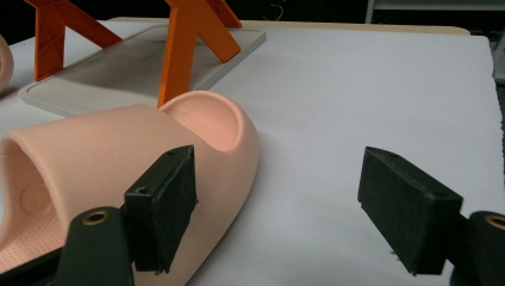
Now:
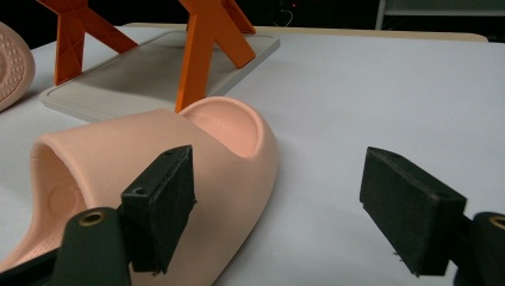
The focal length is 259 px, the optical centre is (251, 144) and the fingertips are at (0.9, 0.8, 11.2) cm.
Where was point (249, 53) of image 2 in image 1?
[234, 47]
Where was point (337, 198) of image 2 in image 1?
[322, 192]
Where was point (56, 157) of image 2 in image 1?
[24, 154]
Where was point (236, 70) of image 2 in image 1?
[221, 65]
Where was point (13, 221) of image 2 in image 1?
out of view
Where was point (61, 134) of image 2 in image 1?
[28, 129]
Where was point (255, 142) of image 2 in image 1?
[235, 136]
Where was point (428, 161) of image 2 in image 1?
[413, 154]
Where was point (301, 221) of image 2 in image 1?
[284, 214]
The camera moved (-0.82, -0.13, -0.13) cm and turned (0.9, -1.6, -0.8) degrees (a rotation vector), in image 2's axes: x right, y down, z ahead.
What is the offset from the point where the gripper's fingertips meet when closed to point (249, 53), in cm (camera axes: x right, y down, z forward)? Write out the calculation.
In image 1: (234, 47)
Lens distortion: small
Corrected for the turn = (234, 47) rotated by (-0.9, 1.6, 0.8) degrees = (243, 52)
Parallax in x = 243 − 249 = -6 px, too small to triangulate
Depth ≈ 31.8 cm
Right of the camera = (x − centre x) × depth ÷ focal length = (249 − 251) × 31.8 ÷ 259 = -0.2 cm
Down from the camera = (y − centre y) × depth ÷ focal length = (53 − 144) × 31.8 ÷ 259 = -11.2 cm
From the fingertips = (right, down, depth) − fingertips = (-0.2, -11.2, 31.8) − (0.9, 0.8, 11.2) = (-1.1, -12.0, 20.6) cm
Between the fingers? no
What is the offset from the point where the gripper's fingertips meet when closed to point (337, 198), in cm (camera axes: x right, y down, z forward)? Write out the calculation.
In image 1: (322, 192)
Lens distortion: small
Corrected for the turn = (322, 192) rotated by (-0.9, 1.6, 0.8) degrees = (329, 198)
Parallax in x = 329 − 337 = -8 px, too small to triangulate
Depth ≈ 17.2 cm
Right of the camera = (x − centre x) × depth ÷ focal length = (337 − 251) × 17.2 ÷ 259 = 5.7 cm
Down from the camera = (y − centre y) × depth ÷ focal length = (198 − 144) × 17.2 ÷ 259 = 3.6 cm
From the fingertips = (right, down, depth) − fingertips = (5.7, 3.6, 17.2) − (0.9, 0.8, 11.2) = (4.8, 2.8, 6.0) cm
Between the fingers? no
